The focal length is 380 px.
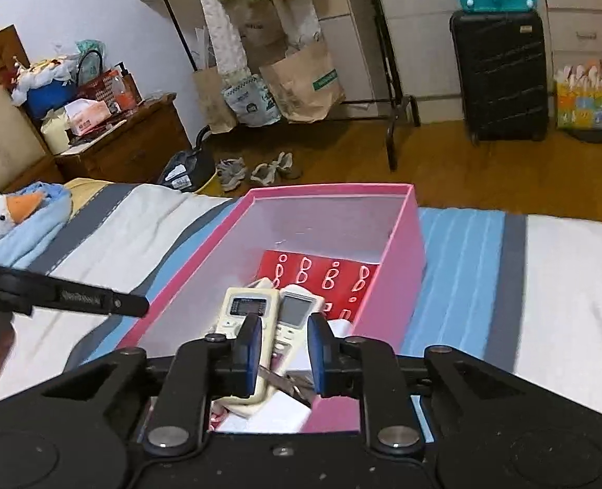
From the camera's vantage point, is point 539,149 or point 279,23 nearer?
point 539,149

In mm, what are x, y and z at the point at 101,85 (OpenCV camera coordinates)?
(-698, -561, 1174)

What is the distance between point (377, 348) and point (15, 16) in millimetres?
1676

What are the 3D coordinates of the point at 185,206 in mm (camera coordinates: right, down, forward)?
(-222, -73, 734)

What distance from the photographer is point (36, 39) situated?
1.105 meters

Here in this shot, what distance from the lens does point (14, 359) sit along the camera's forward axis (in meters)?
0.501

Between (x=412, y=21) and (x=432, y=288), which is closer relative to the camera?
(x=432, y=288)

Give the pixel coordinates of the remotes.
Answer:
(247,307)

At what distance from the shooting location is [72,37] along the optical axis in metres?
1.239

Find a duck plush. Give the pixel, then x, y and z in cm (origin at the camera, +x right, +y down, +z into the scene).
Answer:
[15, 218], at (-70.4, -6.3, 78.4)

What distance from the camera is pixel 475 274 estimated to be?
39.2cm

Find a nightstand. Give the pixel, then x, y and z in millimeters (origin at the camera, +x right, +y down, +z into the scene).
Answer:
(120, 140), at (-588, -340, 1157)

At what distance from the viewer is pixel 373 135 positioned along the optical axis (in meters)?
1.724

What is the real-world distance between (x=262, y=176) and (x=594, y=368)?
144.5 cm

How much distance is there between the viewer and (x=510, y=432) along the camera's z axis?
0.055 meters

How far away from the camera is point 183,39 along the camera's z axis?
171.5 centimetres

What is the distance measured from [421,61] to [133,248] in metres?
1.399

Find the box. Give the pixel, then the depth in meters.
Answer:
(407, 260), 0.353 meters

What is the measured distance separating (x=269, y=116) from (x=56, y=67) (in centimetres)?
93.6

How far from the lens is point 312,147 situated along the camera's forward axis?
5.851ft

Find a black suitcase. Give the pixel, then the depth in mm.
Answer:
(499, 75), 1222 mm

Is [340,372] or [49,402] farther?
[340,372]
